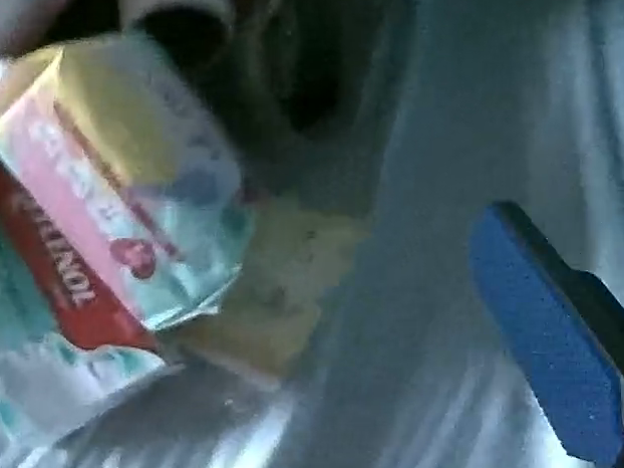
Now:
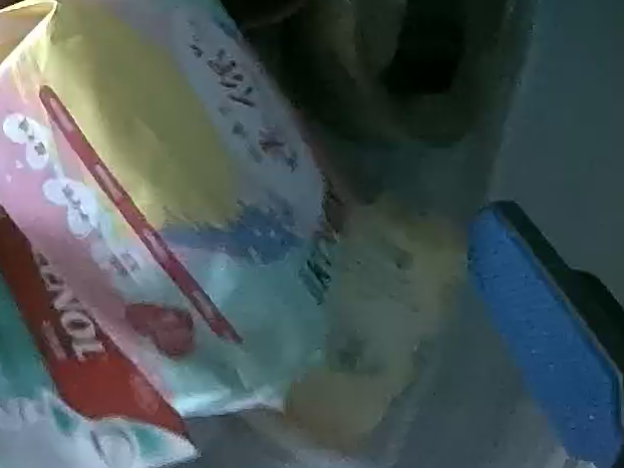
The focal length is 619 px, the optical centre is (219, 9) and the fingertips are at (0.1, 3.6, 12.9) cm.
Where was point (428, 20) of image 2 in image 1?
[318, 55]
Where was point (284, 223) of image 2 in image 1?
[211, 188]
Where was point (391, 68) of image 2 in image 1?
[291, 95]
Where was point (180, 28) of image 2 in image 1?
[141, 73]
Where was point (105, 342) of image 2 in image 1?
[96, 287]
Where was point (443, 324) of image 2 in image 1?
[345, 279]
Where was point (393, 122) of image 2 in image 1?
[294, 133]
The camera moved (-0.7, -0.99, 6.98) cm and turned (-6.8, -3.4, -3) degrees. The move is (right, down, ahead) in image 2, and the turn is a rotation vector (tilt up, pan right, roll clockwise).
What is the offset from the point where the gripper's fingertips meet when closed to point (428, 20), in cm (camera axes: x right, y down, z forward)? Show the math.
In image 1: (318, 55)
Lens distortion: too large to triangulate
Depth: about 17.7 cm
Right of the camera: about 6.2 cm
Down from the camera: about 0.3 cm
From the fingertips = (right, down, depth) - fingertips = (6.2, 0.3, 17.7) - (0.1, 3.6, 12.9) = (6.1, -3.3, 4.8) cm
Would closing now pinch that exact spot? no
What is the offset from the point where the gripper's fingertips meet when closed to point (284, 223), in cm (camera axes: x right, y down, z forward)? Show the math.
In image 1: (211, 188)
Lens distortion: small
Corrected for the turn = (211, 188) rotated by (6.8, 3.4, 3) degrees = (240, 111)
Parallax in y = 111 - 223 = -112 px
Pixels from centre = 111 - 9 = 102 px
Depth = (focal length * move down - pixels from centre * move ahead) / parallax = (619 * (-0.99) - 102 * 6.98) / (-112) = (-612.81 - 711.96) / (-112) = -1324.77 / (-112) = 11.8 cm
Right of the camera: about 1.3 cm
Down from the camera: about 4.3 cm
From the fingertips = (right, down, depth) - fingertips = (1.3, 4.3, 11.8) - (0.1, 3.6, 12.9) = (1.2, 0.7, -1.1) cm
Would closing now pinch that exact spot? yes
